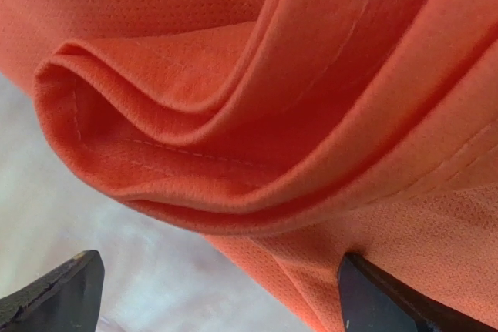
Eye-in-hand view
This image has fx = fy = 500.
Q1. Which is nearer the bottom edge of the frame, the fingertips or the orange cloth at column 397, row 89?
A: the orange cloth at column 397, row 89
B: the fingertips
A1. B

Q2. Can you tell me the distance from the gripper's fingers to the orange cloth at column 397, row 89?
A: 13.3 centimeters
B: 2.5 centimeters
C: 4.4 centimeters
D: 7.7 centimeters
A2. D

